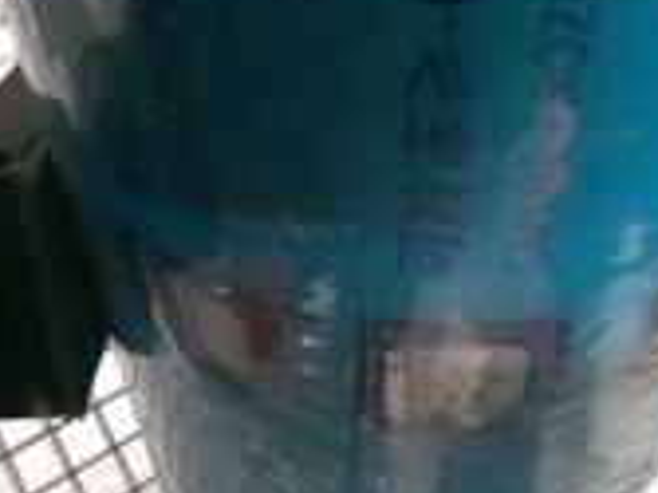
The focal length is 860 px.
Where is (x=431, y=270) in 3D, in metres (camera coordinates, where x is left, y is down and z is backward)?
(-0.007, 0.002, -0.061)

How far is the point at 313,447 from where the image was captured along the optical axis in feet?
0.260

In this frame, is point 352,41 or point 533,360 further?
point 533,360

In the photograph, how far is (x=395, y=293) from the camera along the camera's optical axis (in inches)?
2.50

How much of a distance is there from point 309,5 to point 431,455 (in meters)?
0.044

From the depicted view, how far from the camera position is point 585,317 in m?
0.066

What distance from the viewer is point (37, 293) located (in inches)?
3.23

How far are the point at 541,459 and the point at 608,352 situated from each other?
0.046 feet

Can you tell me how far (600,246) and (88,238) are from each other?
0.156 feet

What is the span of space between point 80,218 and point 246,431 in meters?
0.025

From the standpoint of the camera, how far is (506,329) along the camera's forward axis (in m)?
0.066

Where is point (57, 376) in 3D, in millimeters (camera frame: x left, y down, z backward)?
(27, 13, -86)

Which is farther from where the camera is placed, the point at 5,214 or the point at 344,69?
the point at 5,214

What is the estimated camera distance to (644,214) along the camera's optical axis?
0.194 feet

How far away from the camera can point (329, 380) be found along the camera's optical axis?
72mm

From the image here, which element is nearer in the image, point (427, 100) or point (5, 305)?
point (427, 100)

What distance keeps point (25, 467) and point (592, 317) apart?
0.199 metres

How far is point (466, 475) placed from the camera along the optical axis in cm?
7.9

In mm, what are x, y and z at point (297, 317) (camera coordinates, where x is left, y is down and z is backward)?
(2, 5, -68)

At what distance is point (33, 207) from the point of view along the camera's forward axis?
0.257 ft
